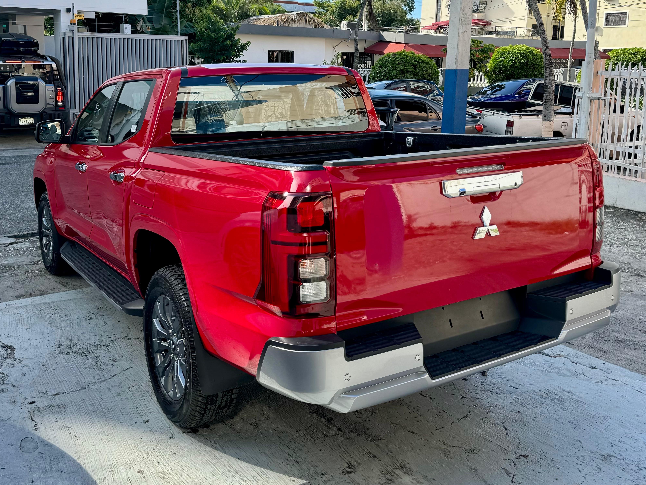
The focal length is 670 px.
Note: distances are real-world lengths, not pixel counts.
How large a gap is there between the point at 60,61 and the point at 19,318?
1542cm

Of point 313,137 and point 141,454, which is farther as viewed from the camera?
point 313,137

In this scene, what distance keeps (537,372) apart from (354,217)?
7.37 feet

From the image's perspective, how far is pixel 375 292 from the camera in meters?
2.78

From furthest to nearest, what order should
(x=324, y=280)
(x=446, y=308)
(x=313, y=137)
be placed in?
(x=313, y=137), (x=446, y=308), (x=324, y=280)

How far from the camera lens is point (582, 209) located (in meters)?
3.45

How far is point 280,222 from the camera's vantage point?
2629 millimetres

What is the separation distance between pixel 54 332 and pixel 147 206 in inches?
69.7

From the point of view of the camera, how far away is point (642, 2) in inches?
1600

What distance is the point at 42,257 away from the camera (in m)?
6.27

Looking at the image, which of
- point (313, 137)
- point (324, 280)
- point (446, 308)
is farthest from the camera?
point (313, 137)

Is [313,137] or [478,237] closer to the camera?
[478,237]

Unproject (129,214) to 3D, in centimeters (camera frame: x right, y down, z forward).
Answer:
(-113, -16, 389)

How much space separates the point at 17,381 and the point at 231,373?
1650 millimetres

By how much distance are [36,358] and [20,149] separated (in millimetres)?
11741

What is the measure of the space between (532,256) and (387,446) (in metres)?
1.21

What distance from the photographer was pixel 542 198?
10.6 feet

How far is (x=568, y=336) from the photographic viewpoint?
331 cm

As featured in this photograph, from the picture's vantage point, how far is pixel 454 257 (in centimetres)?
298

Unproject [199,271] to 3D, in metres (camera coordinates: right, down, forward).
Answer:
(-0.58, 0.14, 3.13)

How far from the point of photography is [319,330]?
2.68 metres

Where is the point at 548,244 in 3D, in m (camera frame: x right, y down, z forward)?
(1.13, 0.01, 3.34)
